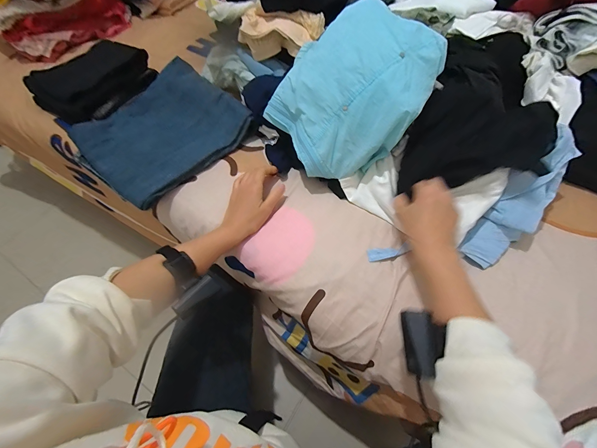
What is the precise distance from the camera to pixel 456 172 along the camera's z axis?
16.30 inches

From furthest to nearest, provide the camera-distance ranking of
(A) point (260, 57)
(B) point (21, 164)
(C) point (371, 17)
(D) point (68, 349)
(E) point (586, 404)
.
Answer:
(B) point (21, 164)
(A) point (260, 57)
(C) point (371, 17)
(E) point (586, 404)
(D) point (68, 349)

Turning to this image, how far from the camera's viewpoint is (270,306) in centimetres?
60.2

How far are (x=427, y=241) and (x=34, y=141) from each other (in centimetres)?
100.5

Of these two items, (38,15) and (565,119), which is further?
(38,15)

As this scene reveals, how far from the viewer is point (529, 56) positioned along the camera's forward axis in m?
0.508

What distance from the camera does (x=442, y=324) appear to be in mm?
316

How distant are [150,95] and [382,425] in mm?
1217

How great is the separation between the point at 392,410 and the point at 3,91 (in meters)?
1.113

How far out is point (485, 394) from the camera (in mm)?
258

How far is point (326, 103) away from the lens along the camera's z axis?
0.458 m

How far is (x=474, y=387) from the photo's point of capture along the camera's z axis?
26.9cm

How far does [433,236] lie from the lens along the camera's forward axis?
0.368 meters

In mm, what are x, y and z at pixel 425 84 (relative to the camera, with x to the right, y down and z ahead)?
(195, -213, 428)

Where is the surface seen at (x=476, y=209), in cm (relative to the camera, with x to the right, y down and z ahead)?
(26.5, -2.1, 41.8)

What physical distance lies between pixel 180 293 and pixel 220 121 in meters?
0.384

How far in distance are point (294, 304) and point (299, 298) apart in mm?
19

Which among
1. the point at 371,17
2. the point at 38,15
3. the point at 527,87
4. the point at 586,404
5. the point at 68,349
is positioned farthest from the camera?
the point at 38,15

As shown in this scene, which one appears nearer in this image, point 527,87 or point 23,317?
point 23,317

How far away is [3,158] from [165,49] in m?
0.948

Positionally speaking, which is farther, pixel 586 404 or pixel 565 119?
pixel 565 119

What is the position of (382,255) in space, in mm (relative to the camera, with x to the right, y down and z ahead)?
(133, 50, 445)

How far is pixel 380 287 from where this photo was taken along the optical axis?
0.433 metres
